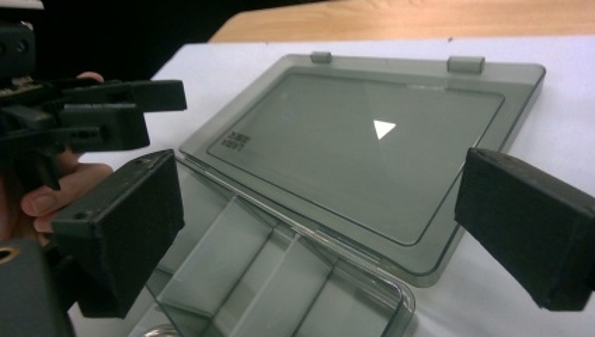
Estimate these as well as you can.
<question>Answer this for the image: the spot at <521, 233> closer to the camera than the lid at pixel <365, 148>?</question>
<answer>Yes</answer>
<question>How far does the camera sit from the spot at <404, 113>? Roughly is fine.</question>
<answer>Its depth is about 0.20 metres.</answer>
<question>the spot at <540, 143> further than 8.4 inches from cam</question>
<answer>No</answer>
